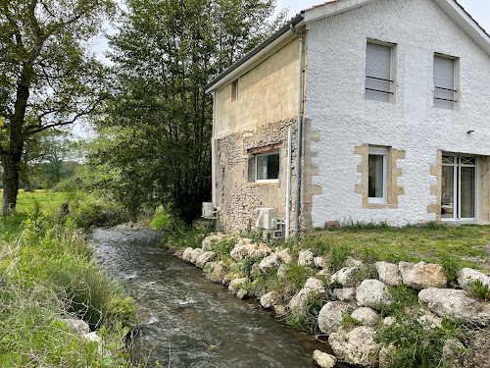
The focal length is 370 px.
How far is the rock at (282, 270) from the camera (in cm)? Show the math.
Endpoints: (284, 263), (279, 277)
Real span ≈ 29.8 cm
Span in the image = √((284 − 279)² + (277 − 263)²) = 15 px
Distance from the camera = focal length × real span ÷ span in the image = 370 × 29.8 ÷ 15 = 735.1 cm
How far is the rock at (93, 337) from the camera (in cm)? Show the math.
Endpoints: (82, 335), (101, 339)
Real span ≈ 22.0 cm
Span in the image = √((101 − 82)² + (339 − 335)²) = 19 px
Distance from the camera = focal length × real span ÷ span in the image = 370 × 22.0 ÷ 19 = 428.4 cm
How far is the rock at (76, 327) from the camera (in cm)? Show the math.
Endpoints: (62, 319), (89, 331)
Real span ≈ 36.6 cm
Span in the image = √((89 − 62)² + (331 − 319)²) = 30 px
Distance from the camera = focal length × real span ÷ span in the image = 370 × 36.6 ÷ 30 = 451.4 cm
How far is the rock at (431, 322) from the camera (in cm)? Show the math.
Endpoints: (416, 319), (441, 319)
Real span ≈ 30.8 cm
Span in the image = 441 − 416 = 25 px
Distance from the camera = focal length × real span ÷ span in the image = 370 × 30.8 ÷ 25 = 455.8 cm
